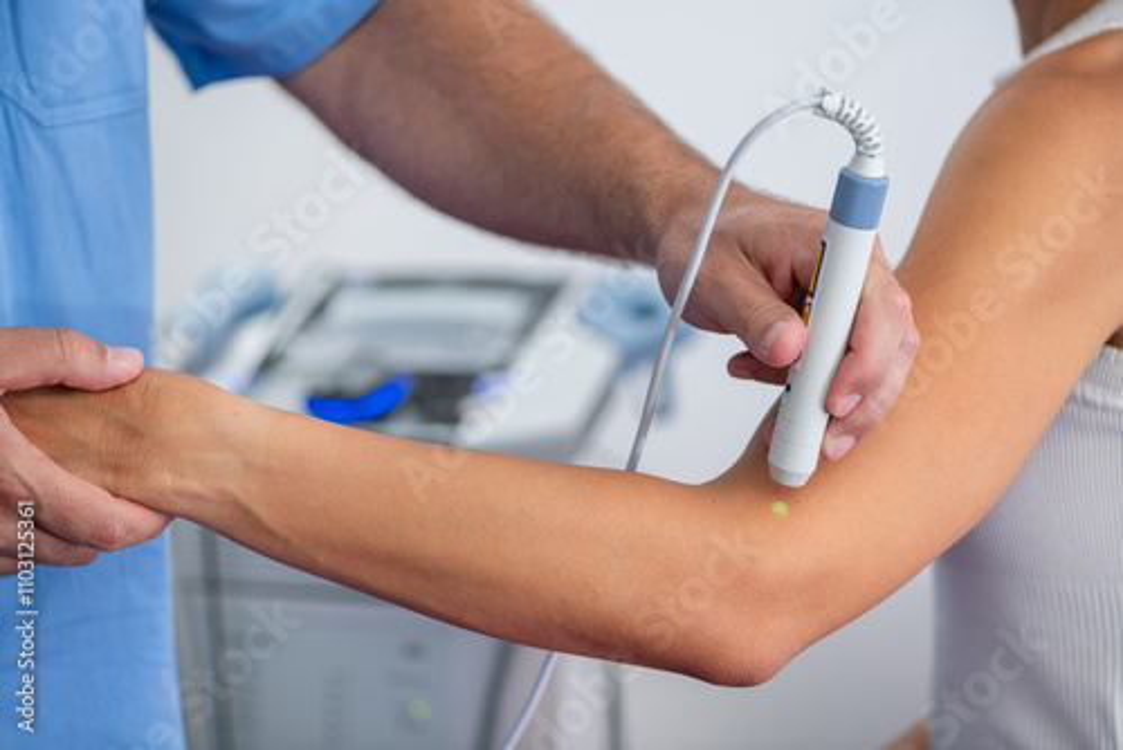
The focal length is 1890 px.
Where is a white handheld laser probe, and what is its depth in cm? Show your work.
Location: (827, 313)
Endpoints: (787, 483), (872, 124)
Apparent size = √((872 − 787)² + (483 − 124)²) = 369 px
True size ≈ 15.6 cm
Depth = focal length × true size / apparent size = 1890 × 15.6 / 369 = 79.9 cm
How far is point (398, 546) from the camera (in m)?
0.855
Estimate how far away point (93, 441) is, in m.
0.878
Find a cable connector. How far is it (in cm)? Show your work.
Location: (854, 122)
Endpoints: (823, 90), (881, 151)
Apparent size = √((881 − 823)² + (151 − 90)²) = 84 px
True size ≈ 3.5 cm
Depth = focal length × true size / apparent size = 1890 × 3.5 / 84 = 78.8 cm
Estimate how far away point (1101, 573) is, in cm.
94.8
